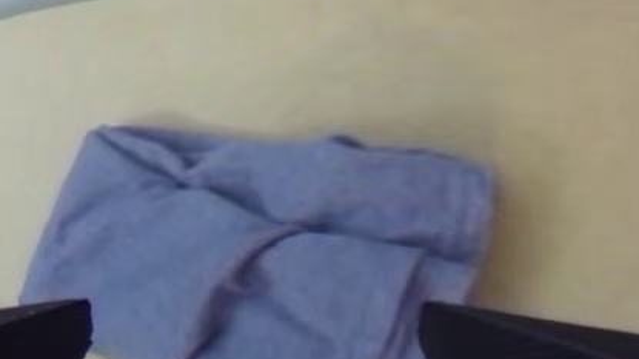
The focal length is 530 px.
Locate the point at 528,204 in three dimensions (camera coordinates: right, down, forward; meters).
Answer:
(0.115, 0.013, 0.274)

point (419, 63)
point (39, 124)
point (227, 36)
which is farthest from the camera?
point (39, 124)

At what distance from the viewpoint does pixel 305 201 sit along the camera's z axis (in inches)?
10.45

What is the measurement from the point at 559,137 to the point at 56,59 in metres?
0.427

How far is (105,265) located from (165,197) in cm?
5.8

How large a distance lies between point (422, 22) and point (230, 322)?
8.45 inches

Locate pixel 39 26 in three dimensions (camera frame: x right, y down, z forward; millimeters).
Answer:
(-283, -158, 472)

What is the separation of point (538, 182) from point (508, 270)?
0.165ft

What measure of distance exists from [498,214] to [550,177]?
3.6 centimetres

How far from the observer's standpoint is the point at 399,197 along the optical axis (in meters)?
0.250

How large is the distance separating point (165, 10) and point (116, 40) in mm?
53

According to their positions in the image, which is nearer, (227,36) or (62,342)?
(62,342)

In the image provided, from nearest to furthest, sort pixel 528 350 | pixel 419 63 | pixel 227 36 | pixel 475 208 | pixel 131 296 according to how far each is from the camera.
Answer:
1. pixel 528 350
2. pixel 475 208
3. pixel 131 296
4. pixel 419 63
5. pixel 227 36

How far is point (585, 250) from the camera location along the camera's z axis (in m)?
0.256

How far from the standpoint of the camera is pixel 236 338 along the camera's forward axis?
0.253 meters

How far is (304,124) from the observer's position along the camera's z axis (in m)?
0.335

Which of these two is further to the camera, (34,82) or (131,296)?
(34,82)

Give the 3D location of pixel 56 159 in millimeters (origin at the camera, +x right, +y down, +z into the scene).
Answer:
(-222, -17, 409)

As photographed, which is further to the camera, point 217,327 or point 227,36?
point 227,36

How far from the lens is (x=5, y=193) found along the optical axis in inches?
16.72

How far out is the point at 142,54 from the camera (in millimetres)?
402

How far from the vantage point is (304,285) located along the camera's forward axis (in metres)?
0.248

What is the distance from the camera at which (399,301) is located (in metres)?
0.227
